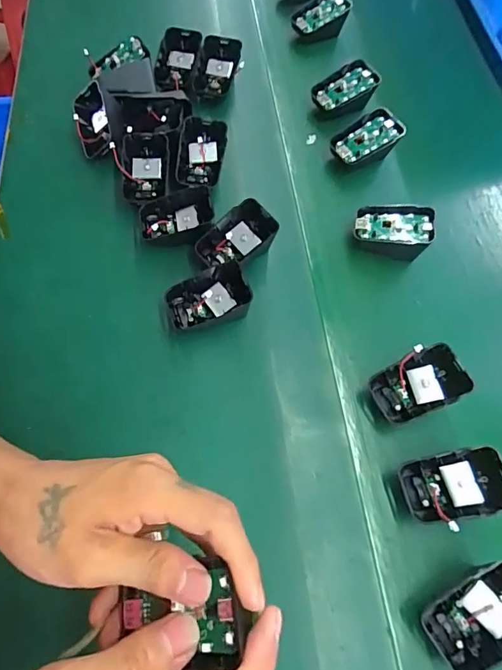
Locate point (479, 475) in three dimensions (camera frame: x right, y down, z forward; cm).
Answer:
(15.8, 9.8, 34.0)

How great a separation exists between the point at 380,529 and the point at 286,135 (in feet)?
1.313

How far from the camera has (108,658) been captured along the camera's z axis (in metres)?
0.197

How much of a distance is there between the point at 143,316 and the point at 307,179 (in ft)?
0.793

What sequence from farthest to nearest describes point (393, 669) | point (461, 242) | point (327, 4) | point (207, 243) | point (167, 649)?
point (327, 4), point (461, 242), point (207, 243), point (393, 669), point (167, 649)

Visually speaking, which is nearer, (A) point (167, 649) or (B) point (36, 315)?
(A) point (167, 649)

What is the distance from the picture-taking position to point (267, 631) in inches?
7.95

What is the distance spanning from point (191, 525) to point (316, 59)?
600 mm

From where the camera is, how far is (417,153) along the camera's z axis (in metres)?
0.854

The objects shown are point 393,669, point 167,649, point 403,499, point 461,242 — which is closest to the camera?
point 167,649

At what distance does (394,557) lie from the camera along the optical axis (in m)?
0.343

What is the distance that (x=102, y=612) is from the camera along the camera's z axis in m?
0.232

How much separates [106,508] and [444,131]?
2.826 feet

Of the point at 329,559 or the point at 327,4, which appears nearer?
the point at 329,559

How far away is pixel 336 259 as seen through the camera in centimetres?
44.9

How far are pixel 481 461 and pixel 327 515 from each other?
115mm

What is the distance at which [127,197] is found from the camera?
412mm

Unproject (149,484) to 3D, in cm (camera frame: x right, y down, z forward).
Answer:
(-4.9, 7.0, 21.1)

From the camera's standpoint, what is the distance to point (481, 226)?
18.90 inches

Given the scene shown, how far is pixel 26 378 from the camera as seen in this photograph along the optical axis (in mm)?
359

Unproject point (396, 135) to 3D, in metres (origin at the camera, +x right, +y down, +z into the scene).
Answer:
(0.150, -0.210, 0.482)

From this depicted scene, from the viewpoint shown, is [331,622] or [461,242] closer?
[331,622]
